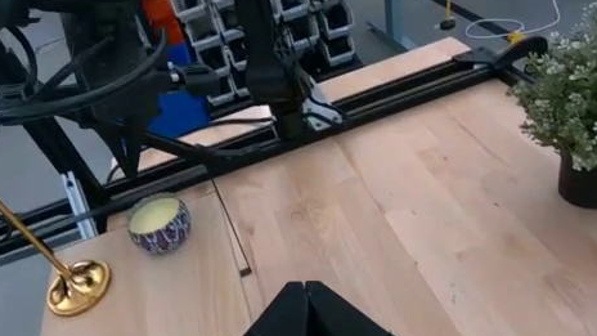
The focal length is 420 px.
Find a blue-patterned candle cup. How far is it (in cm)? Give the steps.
Pixel: (158, 216)
Edge pixels: (129, 223), (189, 223)
Apparent span = 189 - 129 = 60 px
Real span ≈ 6.0 cm
Depth = focal length · real span / apparent span = 420 · 6.0 / 60 = 42.0 cm
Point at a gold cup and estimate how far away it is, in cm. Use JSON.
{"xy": [77, 289], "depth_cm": 40.0}
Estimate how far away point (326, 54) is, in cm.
224.0
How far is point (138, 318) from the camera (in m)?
0.371
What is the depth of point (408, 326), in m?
0.454
